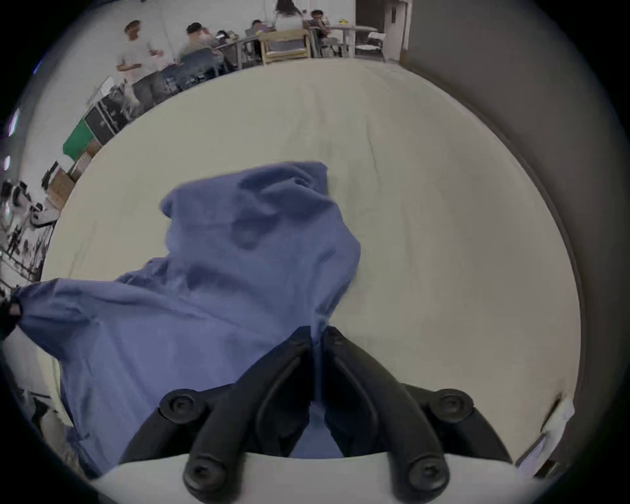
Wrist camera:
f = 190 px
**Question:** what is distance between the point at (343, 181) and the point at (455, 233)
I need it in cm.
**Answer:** 12.4cm.

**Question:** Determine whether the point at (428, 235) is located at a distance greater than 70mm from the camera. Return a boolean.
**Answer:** True

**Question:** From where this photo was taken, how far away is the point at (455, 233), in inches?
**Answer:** 5.8in.

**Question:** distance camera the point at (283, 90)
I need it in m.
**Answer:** 0.311m.

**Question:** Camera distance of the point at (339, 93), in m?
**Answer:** 0.286m.

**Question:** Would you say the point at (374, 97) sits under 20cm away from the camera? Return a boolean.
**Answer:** False

